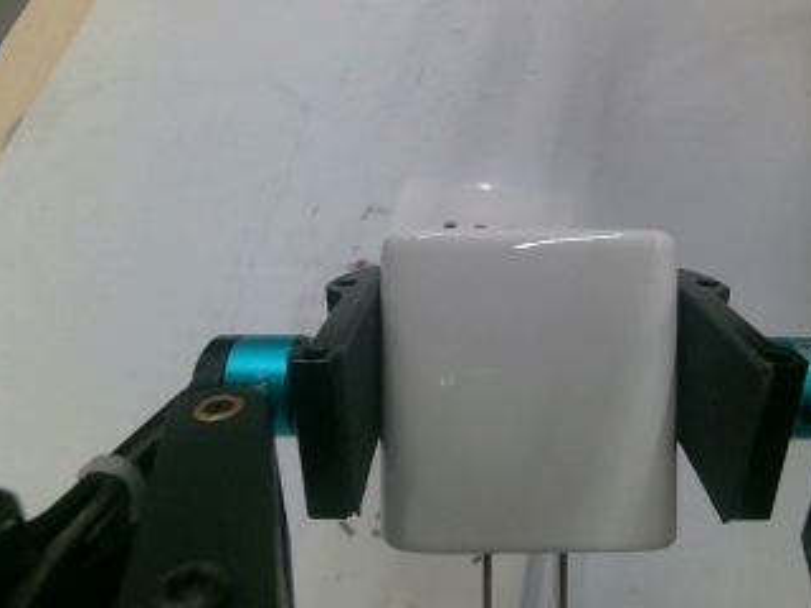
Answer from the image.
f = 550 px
The distance from the camera to the white plug-in charger is 8.8 cm.
The white plug-in charger is roughly 4.7 cm across.
